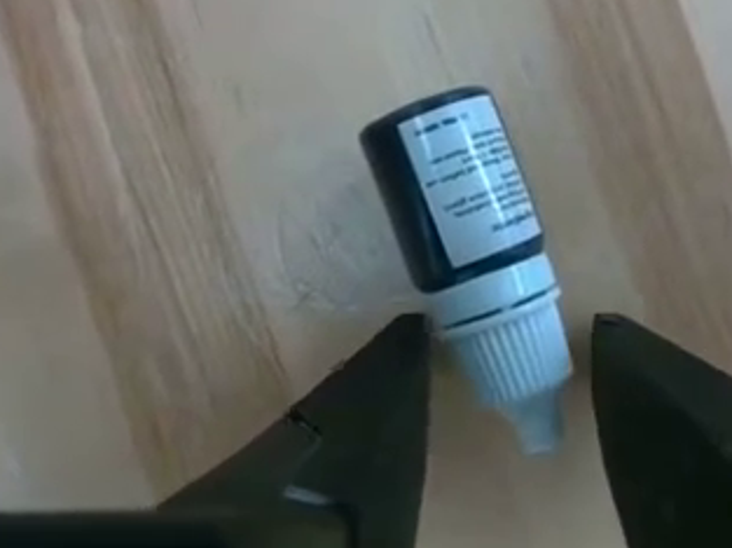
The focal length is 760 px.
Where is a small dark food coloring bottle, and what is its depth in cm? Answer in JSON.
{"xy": [438, 148], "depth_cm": 9.6}
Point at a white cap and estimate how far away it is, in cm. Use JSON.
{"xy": [499, 324], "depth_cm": 9.7}
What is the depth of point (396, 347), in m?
0.092
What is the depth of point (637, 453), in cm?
8.6
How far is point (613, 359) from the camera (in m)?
0.091
